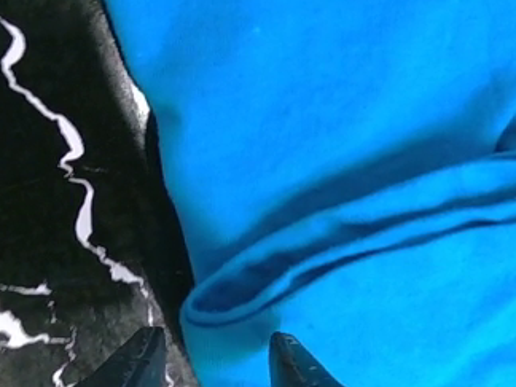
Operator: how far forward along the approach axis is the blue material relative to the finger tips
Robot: 4.6 cm
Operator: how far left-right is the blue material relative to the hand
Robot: 3.4 cm right
